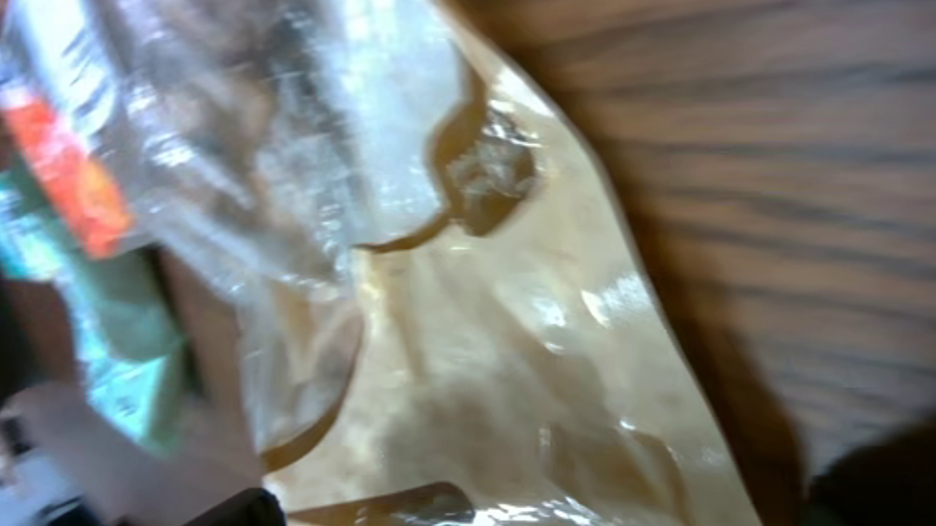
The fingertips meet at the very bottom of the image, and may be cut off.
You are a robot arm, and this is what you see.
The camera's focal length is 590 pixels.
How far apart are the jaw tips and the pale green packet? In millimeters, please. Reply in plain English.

It's 238 millimeters.

